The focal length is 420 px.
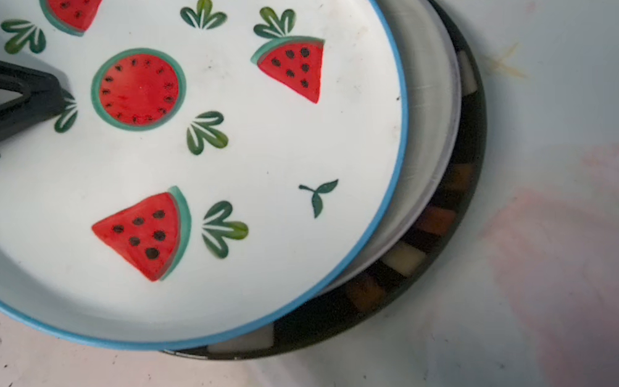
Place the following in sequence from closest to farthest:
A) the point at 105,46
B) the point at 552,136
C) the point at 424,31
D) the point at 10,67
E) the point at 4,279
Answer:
the point at 4,279
the point at 10,67
the point at 105,46
the point at 424,31
the point at 552,136

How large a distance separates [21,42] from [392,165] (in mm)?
171

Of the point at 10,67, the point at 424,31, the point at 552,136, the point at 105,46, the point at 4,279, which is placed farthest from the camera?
the point at 552,136

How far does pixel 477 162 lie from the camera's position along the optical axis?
0.19 m

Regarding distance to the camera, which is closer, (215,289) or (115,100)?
(215,289)

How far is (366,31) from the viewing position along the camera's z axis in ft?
0.66

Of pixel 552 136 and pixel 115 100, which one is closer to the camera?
pixel 115 100

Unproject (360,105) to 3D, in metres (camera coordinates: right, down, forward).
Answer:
(0.020, -0.036, 0.191)

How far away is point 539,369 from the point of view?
180 mm

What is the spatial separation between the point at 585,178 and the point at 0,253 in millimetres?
245

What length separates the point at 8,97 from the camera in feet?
0.51

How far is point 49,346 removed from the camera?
186mm

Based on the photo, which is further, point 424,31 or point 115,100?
point 424,31

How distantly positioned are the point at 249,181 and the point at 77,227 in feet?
0.23

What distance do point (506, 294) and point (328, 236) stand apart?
0.263 feet

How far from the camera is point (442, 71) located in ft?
0.63

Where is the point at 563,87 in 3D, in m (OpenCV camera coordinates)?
(0.118, -0.048, 0.235)

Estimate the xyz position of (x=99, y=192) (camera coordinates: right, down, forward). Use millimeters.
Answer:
(-84, 0, 153)

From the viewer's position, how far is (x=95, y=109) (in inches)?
6.51

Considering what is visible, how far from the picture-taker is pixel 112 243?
0.15m

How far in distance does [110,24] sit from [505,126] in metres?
0.20

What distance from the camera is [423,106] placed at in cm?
18.8

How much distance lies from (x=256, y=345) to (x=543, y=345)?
0.11 meters
